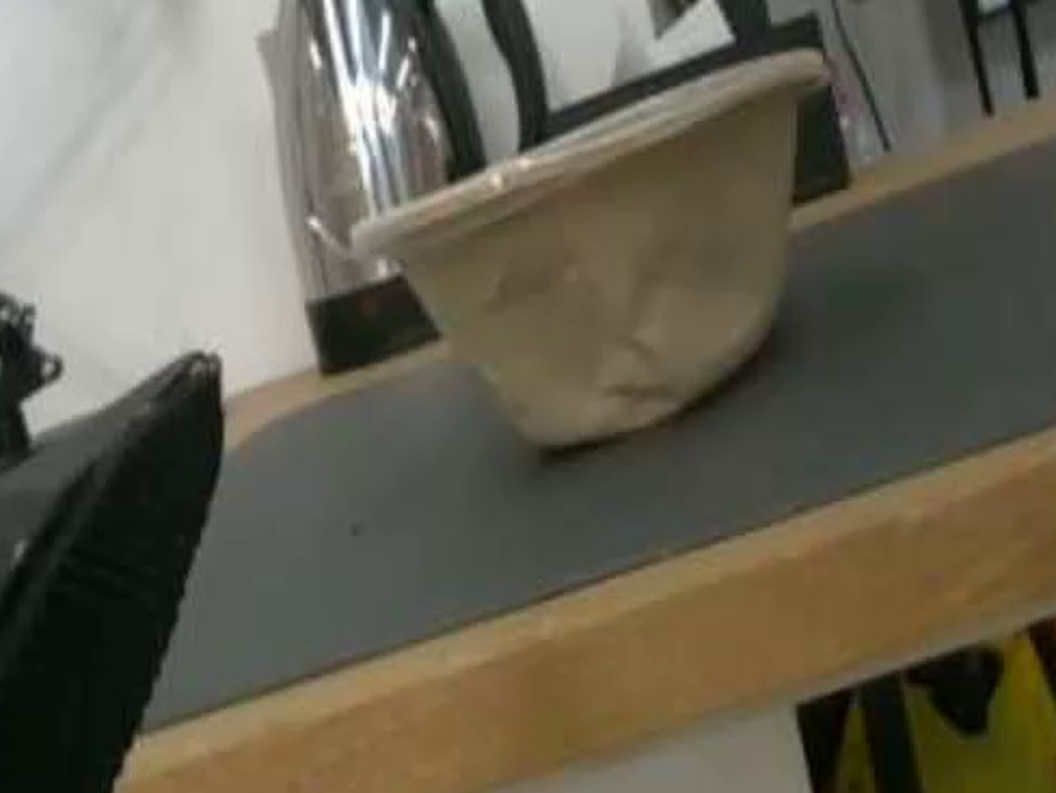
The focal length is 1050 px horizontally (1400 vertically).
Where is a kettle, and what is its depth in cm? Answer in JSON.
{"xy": [366, 72], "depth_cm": 77.7}
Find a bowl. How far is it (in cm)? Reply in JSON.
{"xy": [603, 271], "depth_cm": 30.8}
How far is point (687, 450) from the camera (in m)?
0.32
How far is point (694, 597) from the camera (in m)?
0.24
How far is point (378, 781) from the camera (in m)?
0.24
